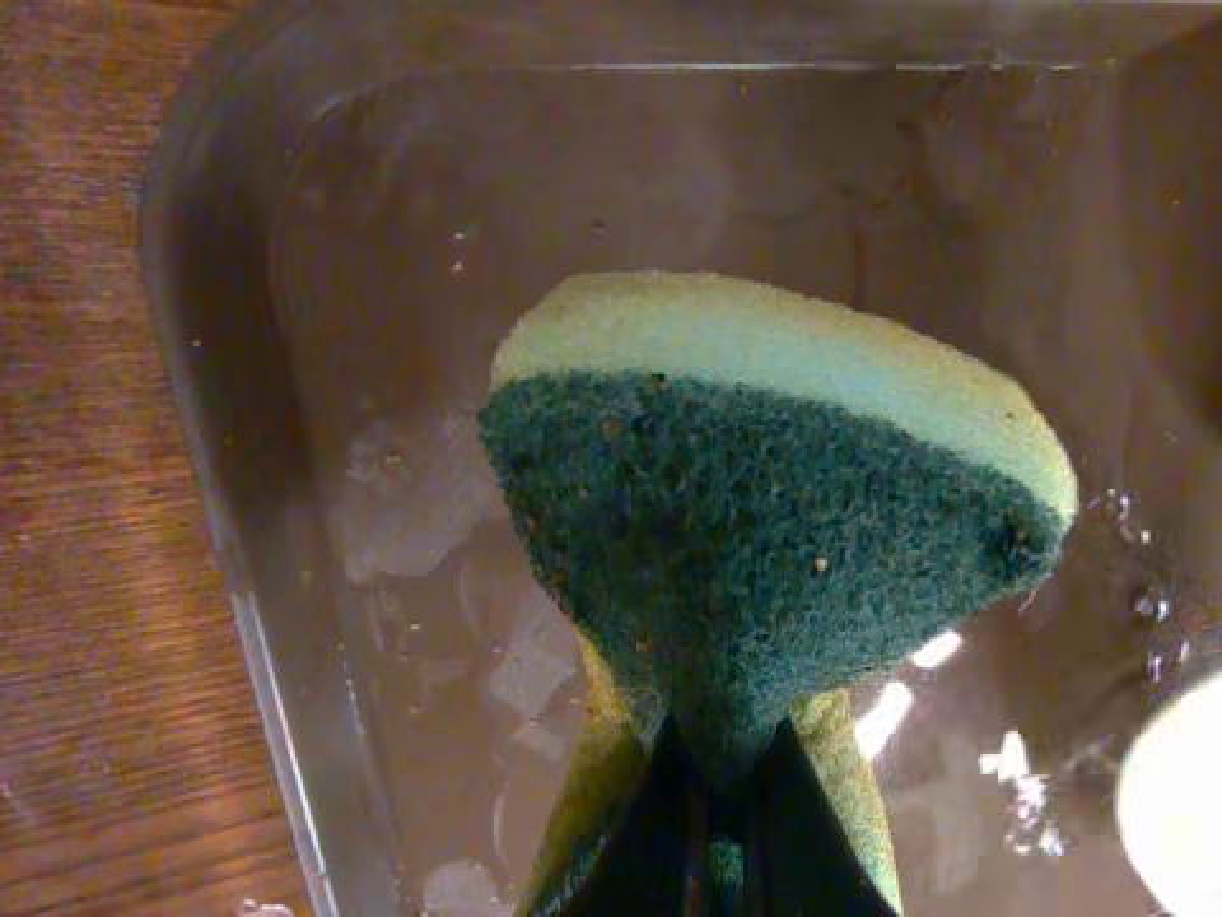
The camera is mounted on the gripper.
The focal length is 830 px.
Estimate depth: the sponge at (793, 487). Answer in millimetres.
75 millimetres
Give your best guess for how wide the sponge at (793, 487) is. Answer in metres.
0.046 metres
